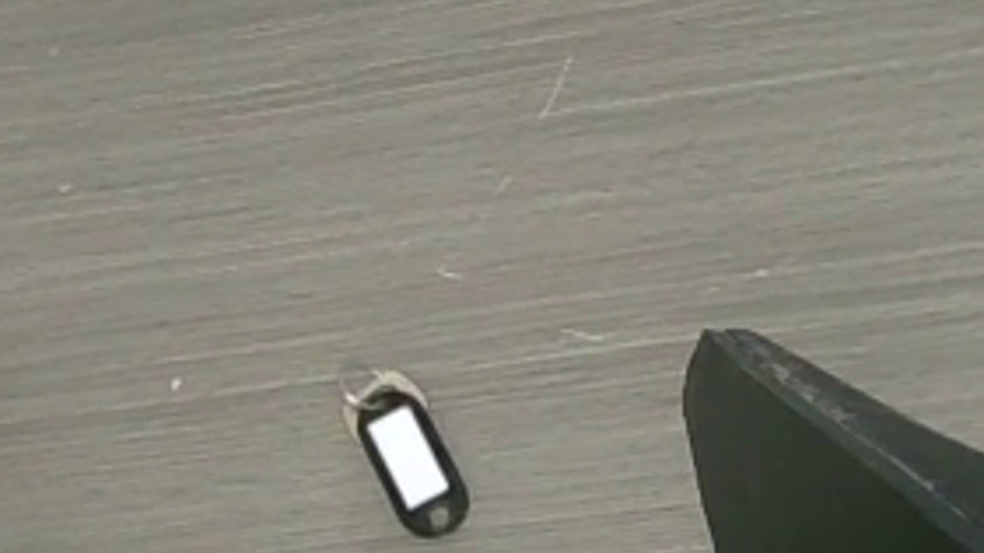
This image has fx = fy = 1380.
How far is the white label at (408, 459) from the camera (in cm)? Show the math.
Physical size ≈ 3.0 cm
Edges: (387, 414), (429, 503)
Size in pixels = √((429 − 387)² + (503 − 414)²) = 98 px
Depth = focal length × physical size ÷ size in pixels = 1380 × 3.0 ÷ 98 = 42.2 cm
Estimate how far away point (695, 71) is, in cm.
47.2
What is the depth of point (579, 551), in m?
0.40
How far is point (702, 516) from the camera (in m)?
0.39
